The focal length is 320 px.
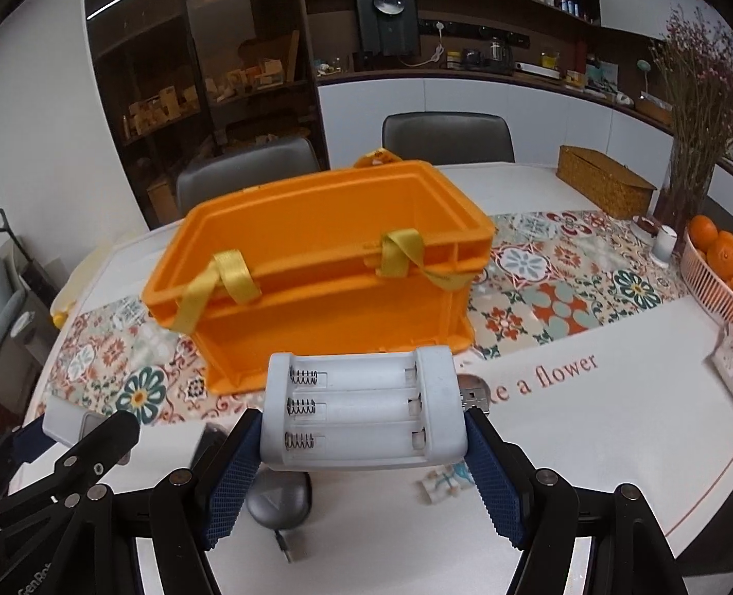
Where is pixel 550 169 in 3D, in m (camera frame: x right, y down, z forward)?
(0.527, -0.384, 0.759)

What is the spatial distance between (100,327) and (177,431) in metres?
0.330

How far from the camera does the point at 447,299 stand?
269 millimetres

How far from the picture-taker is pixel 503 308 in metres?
0.367

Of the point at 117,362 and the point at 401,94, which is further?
the point at 401,94

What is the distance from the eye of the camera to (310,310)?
263 millimetres

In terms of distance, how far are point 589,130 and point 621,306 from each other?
1.475 m

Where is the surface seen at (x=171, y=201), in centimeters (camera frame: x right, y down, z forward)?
(-87.0, -45.8, 119.5)

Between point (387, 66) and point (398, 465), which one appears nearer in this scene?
point (398, 465)

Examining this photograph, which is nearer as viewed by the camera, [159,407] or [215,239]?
[159,407]

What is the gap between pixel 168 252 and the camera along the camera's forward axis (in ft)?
0.866

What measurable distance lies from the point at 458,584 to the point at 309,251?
1.304 feet

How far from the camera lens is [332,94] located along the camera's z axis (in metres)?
0.964

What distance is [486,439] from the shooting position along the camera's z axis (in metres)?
0.085

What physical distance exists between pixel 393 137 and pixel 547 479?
0.825 m

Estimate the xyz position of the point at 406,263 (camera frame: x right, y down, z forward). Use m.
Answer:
(0.028, -0.024, 0.221)

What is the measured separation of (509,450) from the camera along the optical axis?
77 mm

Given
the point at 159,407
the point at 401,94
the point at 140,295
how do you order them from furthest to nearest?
the point at 401,94 → the point at 140,295 → the point at 159,407

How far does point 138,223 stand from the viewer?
140.1 cm

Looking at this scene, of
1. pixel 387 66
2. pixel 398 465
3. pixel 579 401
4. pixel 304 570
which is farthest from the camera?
pixel 387 66

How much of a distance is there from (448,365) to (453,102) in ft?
4.191

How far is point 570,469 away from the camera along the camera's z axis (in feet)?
0.692

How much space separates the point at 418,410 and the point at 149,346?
1.397 feet
